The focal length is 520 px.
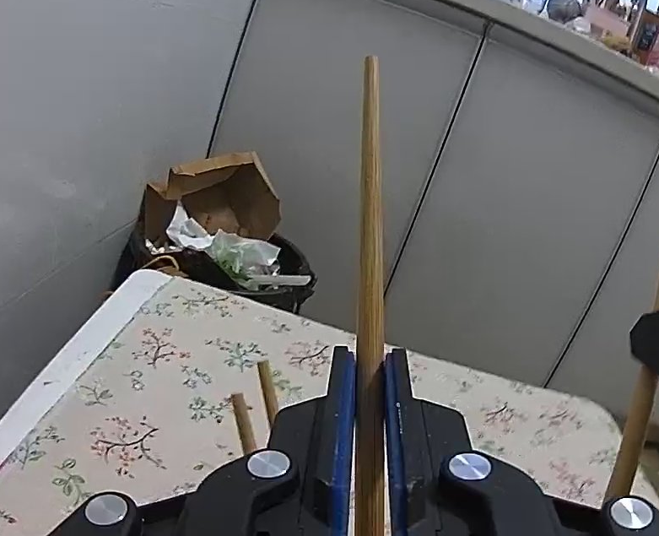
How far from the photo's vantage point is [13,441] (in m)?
0.294

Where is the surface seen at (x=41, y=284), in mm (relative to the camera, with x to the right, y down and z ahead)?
(-313, 21, 504)

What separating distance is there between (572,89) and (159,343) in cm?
78.5

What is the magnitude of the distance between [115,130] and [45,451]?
1.275 ft

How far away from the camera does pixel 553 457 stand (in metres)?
0.463

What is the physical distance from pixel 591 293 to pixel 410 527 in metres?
1.009

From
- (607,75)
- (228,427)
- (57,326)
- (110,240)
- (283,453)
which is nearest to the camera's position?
(283,453)

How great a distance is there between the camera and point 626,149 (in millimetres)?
833

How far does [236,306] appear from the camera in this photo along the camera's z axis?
0.545m

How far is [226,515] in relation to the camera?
0.071 meters

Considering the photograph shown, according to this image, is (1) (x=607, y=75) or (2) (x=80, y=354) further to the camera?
(1) (x=607, y=75)

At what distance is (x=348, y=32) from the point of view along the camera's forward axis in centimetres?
82.6

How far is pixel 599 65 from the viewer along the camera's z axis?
770 millimetres

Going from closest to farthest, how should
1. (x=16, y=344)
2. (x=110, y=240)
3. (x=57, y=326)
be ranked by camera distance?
(x=16, y=344)
(x=57, y=326)
(x=110, y=240)

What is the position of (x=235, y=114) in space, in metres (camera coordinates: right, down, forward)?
(-0.172, -0.274, 0.900)

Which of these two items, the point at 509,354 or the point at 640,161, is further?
the point at 509,354

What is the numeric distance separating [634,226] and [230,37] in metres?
0.825

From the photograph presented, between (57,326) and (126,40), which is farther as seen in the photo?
(57,326)

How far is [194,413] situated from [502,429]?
0.298m

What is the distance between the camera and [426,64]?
32.63 inches

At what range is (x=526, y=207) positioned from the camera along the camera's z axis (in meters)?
0.897

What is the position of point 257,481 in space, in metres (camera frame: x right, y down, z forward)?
(-0.012, 0.034, 0.078)

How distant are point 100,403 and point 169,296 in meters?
0.174
